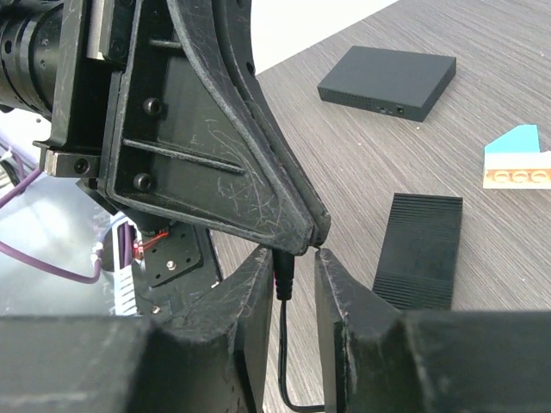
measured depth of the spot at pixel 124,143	143 millimetres
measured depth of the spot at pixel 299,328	349 millimetres
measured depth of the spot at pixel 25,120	672 millimetres
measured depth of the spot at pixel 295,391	316 millimetres
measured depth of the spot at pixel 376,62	513 millimetres
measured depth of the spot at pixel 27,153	696 millimetres
